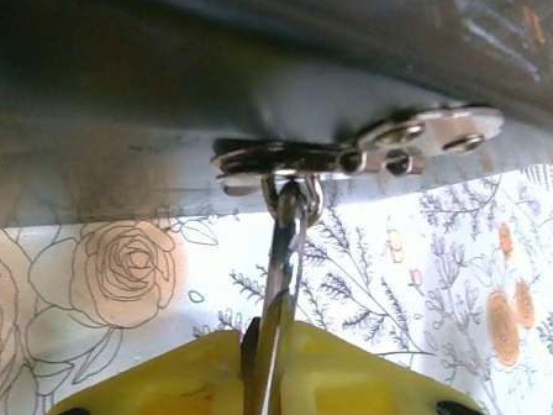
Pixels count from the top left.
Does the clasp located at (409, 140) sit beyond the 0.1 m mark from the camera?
no

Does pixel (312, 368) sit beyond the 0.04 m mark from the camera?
yes

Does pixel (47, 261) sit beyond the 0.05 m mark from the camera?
yes

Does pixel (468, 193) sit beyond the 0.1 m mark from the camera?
yes

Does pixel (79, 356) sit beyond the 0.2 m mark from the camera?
no

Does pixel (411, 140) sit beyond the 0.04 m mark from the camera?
yes

